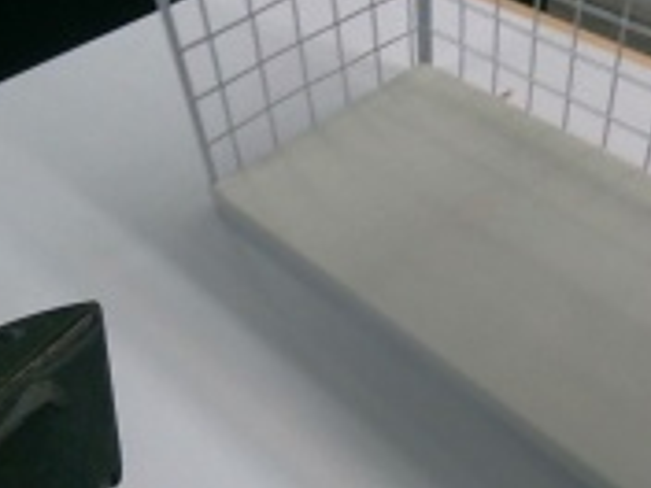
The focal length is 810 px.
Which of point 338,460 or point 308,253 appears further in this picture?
point 308,253

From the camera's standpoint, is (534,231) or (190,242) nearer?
(534,231)

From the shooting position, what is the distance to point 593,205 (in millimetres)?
367

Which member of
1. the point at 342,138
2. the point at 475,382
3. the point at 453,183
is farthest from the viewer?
the point at 342,138

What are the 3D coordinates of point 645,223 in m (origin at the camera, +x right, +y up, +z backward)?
(0.147, 0.010, -0.355)

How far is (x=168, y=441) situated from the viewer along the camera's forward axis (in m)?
0.327

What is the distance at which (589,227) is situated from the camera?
0.357 metres

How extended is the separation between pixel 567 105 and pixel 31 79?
13.16 inches

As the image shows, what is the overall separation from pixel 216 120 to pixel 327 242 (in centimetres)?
14.3

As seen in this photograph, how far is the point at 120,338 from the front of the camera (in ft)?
1.215

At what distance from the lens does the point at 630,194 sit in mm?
369

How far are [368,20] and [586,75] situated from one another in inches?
5.98

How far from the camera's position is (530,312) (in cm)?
32.7

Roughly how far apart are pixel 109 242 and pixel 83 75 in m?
0.163

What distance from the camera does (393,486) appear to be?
0.976 feet

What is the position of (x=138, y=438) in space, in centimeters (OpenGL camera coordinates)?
(-7.3, -7.8, -33.0)

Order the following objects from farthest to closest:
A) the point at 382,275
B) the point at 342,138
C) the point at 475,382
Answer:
the point at 342,138 → the point at 382,275 → the point at 475,382

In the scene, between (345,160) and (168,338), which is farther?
(345,160)

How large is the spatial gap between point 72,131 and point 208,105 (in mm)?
79

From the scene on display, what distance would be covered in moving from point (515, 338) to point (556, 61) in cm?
23.2

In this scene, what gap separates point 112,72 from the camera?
1.748ft

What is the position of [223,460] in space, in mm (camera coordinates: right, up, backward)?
(-39, -85, -318)

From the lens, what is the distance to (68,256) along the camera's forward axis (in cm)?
41.3
